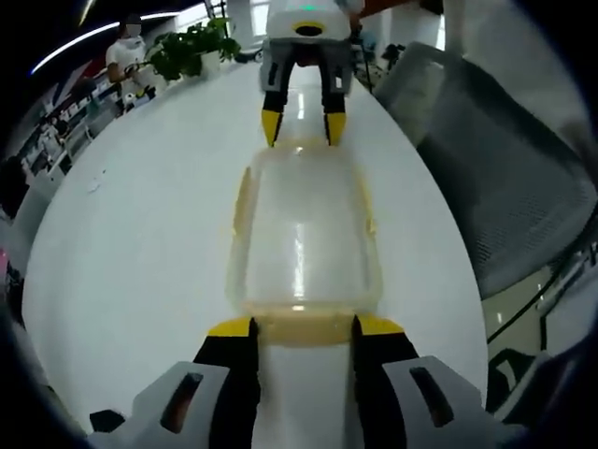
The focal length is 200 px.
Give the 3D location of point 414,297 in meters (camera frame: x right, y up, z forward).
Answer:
(0.087, -0.057, 0.132)

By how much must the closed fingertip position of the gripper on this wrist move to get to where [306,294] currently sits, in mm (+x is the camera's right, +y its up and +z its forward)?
(5, 1, 12)

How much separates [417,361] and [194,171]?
273mm

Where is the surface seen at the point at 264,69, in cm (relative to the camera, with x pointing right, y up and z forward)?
(-4.3, 17.0, 16.4)

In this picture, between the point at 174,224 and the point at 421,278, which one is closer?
the point at 421,278

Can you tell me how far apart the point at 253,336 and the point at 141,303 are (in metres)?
0.13

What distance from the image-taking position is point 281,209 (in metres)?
0.18

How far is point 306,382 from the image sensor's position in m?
0.10

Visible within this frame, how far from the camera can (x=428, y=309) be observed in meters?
0.12

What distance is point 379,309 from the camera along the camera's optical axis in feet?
0.42

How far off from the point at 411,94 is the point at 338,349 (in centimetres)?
42.2

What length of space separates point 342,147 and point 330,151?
1.9 cm

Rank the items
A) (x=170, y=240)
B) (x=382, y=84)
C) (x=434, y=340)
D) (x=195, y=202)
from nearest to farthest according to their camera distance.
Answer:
(x=434, y=340)
(x=170, y=240)
(x=195, y=202)
(x=382, y=84)

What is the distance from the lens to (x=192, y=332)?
0.389 ft

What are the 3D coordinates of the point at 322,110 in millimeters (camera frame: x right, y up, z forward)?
(32, 196, 297)

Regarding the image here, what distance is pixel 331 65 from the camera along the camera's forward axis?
161mm

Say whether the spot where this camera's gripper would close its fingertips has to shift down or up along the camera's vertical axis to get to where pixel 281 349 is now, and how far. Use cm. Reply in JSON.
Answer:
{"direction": "down", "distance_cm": 3.4}

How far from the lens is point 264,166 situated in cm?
21.4

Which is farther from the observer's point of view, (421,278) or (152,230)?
(152,230)

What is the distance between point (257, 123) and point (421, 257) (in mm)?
286

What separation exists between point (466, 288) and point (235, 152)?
0.30 m

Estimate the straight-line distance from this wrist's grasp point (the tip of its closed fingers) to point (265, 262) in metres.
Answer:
0.04

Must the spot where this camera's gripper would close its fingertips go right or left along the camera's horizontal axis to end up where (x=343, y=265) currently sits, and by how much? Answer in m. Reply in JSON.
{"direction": "right", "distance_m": 0.033}

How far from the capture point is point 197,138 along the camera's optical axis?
265mm

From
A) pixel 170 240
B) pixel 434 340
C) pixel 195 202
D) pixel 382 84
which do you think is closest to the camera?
pixel 434 340

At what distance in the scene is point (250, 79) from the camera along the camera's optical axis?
0.46m

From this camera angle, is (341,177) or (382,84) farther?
(382,84)
